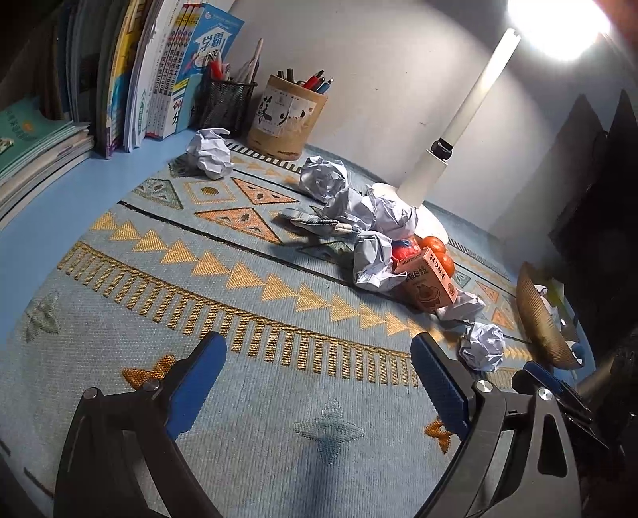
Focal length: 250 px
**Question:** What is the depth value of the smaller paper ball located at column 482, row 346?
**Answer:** 19.2 centimetres

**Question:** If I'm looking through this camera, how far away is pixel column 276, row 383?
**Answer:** 13.2 centimetres

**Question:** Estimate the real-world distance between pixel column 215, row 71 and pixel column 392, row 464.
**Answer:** 49.6 centimetres

